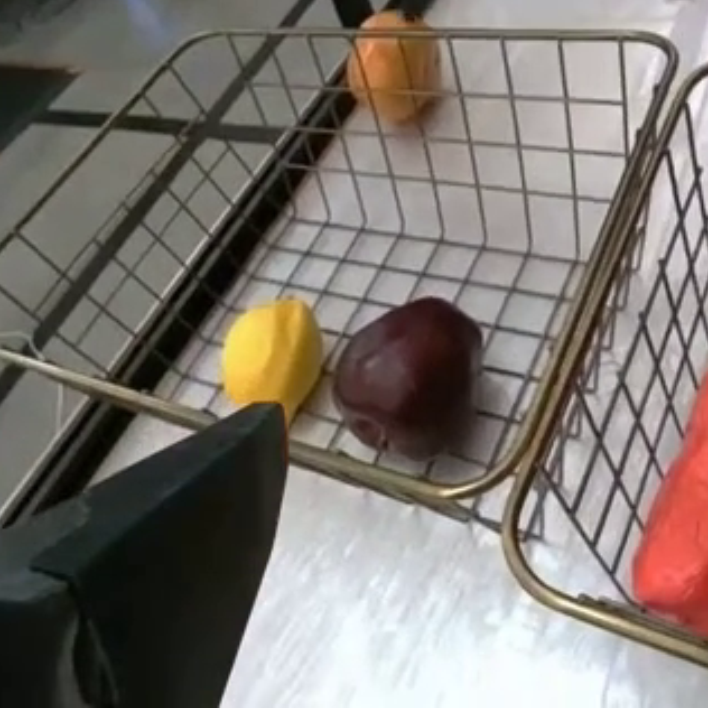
If I tell a helper to swap the dark plum at (413, 368) with the lemon at (272, 350), in which direction would they carry the lemon at (272, 350) across the image, right or left? right
Should I advise someone starting from the lemon at (272, 350) to search to the right in the image for the dark plum at (413, 368)? yes
